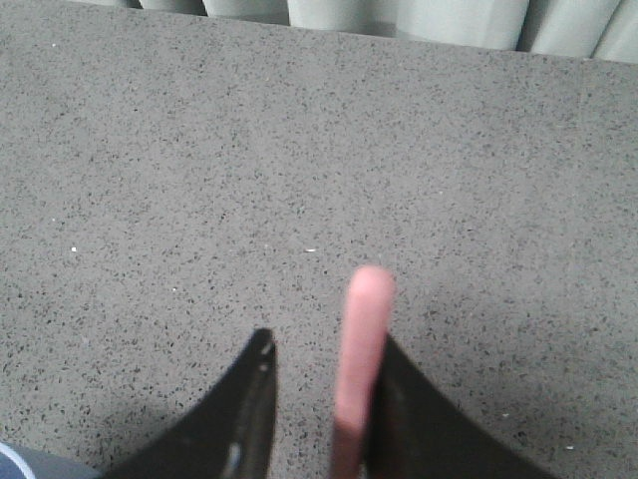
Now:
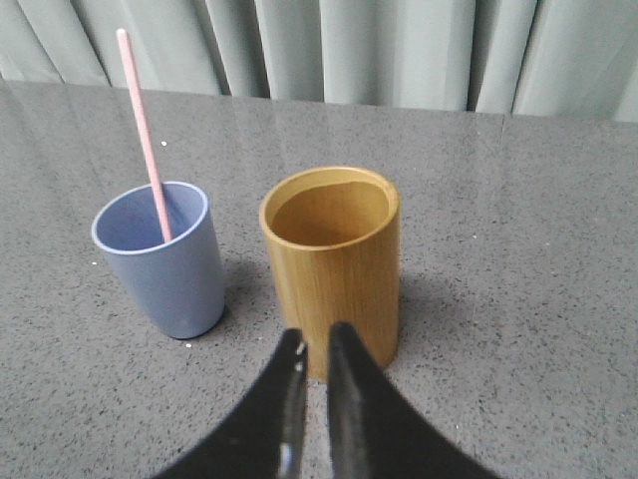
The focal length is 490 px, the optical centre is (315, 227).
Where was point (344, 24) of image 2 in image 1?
out of view
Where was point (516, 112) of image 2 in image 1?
[602, 57]
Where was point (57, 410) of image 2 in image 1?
out of view
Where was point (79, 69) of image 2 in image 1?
out of view
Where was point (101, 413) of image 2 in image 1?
out of view
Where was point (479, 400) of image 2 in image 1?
out of view
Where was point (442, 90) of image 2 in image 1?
[484, 19]
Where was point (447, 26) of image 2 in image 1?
out of view
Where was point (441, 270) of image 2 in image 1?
hidden
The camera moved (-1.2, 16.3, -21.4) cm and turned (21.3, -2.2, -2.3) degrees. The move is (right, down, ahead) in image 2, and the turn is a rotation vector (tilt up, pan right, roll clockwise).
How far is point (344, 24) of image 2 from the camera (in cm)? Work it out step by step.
In image 1: out of view, so can't triangulate
Depth ≈ 60.6 cm
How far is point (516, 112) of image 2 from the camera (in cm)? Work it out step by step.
In image 1: (602, 57)
Lens distortion: small
Corrected for the turn = (602, 57) rotated by (-21.3, 2.2, 2.3) degrees = (615, 255)
Parallax in y = 255 − 112 = 143 px
Pixels from centre = 255 − 227 = 28 px
Depth = (focal length × move down − pixels from centre × move ahead) / parallax = (490 × 16.3 − 28 × (-21.4)) / 143 = (7987 − (-599.2)) / 143 = 8586.2 / 143 = 60.0 cm
